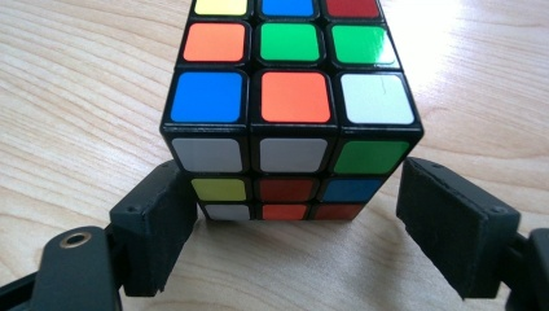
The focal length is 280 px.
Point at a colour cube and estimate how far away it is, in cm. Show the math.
Location: (291, 128)
Edge pixels: (165, 110), (416, 110)
Span in the image = 416 - 165 = 251 px
Actual span ≈ 4.9 cm
Distance = focal length × actual span / span in the image = 280 × 4.9 / 251 = 5.5 cm
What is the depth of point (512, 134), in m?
0.129
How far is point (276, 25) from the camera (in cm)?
6.7
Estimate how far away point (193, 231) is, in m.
0.104
